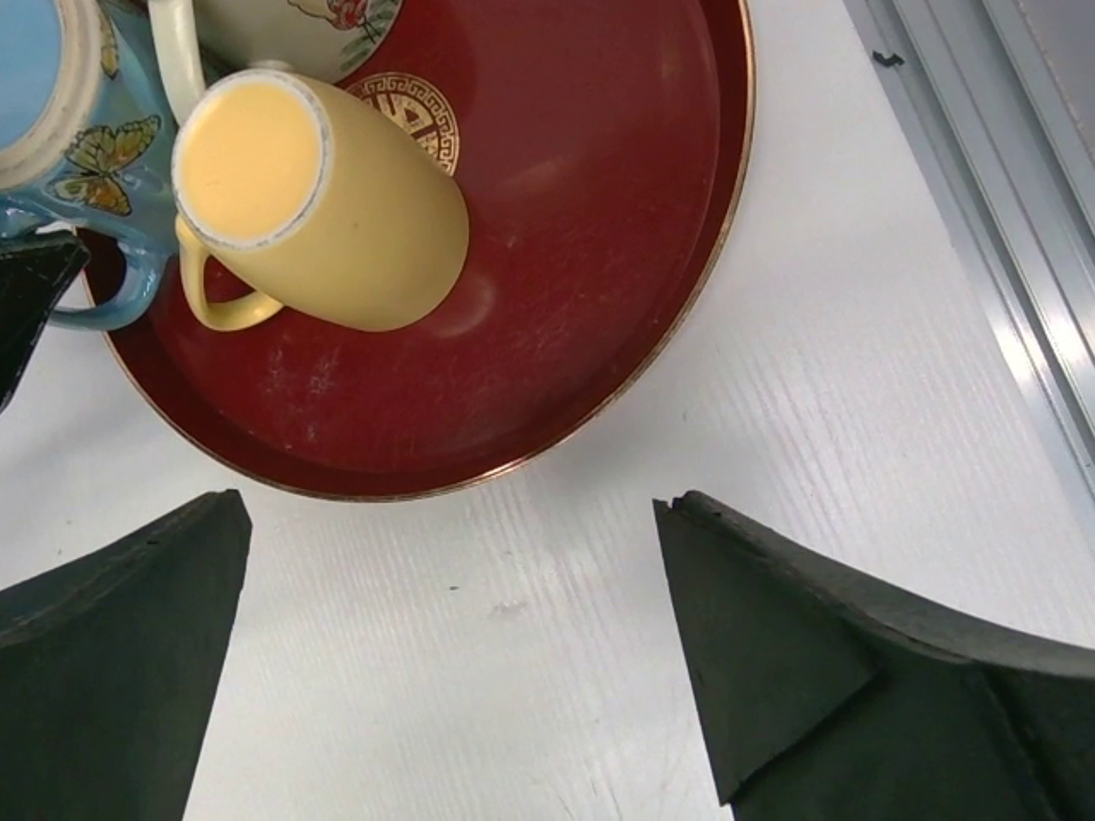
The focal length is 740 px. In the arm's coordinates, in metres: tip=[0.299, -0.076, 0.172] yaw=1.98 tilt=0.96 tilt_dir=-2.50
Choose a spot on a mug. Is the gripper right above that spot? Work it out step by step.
Mug: at (319, 200)
Going straight down, the gripper lands at: (581, 475)
Gap right in the image ≈ -0.059 m
Gap up in the image ≈ 0.085 m
Image right, in the arm's axes = (cos(yaw), sin(yaw)) = (cos(1.98), sin(1.98)) = (-0.398, 0.917)
Image up, in the arm's axes = (-sin(yaw), cos(yaw)) = (-0.917, -0.398)
Move = gap right × image right + gap up × image up = -0.059 × (-0.398, 0.917) + 0.085 × (-0.917, -0.398) = (-0.054, -0.088) m
New position = tip + move = (0.299, -0.076) + (-0.054, -0.088) = (0.245, -0.164) m
Length of the move = √((-0.054)² + (-0.088)²) = 0.103 m
Lined up (within 0.02 m)? 0.103 ≥ 0.02, so no
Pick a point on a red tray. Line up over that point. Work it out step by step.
Red tray: at (594, 89)
Going straight down, the gripper lands at: (581, 475)
Gap right in the image ≈ 0.009 m
Gap up in the image ≈ 0.155 m
Image right, in the arm's axes = (cos(yaw), sin(yaw)) = (cos(1.98), sin(1.98)) = (-0.398, 0.917)
Image up, in the arm's axes = (-sin(yaw), cos(yaw)) = (-0.917, -0.398)
Move = gap right × image right + gap up × image up = 0.009 × (-0.398, 0.917) + 0.155 × (-0.917, -0.398) = (-0.146, -0.053) m
New position = tip + move = (0.299, -0.076) + (-0.146, -0.053) = (0.153, -0.129) m
Length of the move = √((-0.146)² + (-0.053)²) = 0.155 m
Already lined up (within 0.02 m)? 0.155 ≥ 0.02, so no
